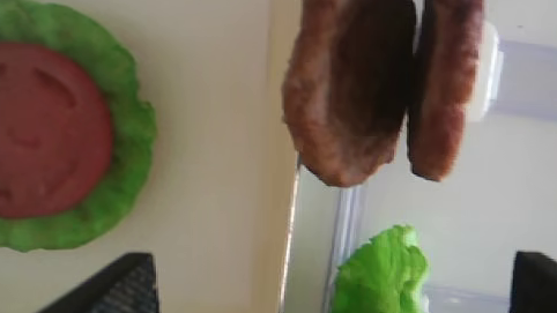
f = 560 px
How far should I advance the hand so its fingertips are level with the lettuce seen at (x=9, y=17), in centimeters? 16.2
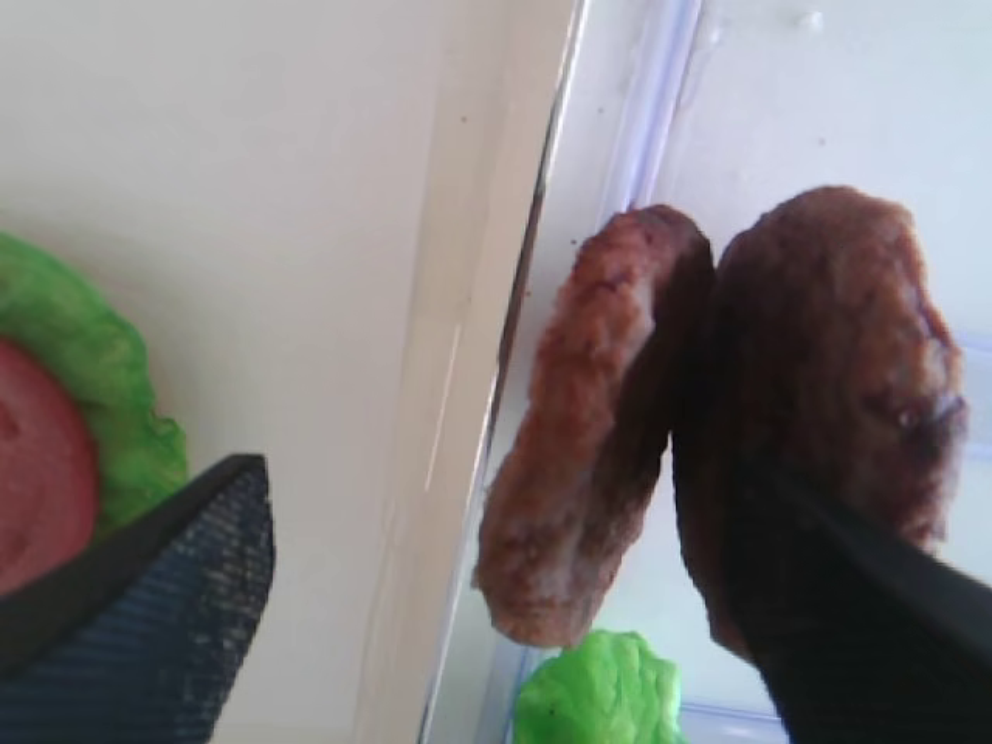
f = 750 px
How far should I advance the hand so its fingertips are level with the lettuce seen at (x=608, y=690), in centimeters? 5.1
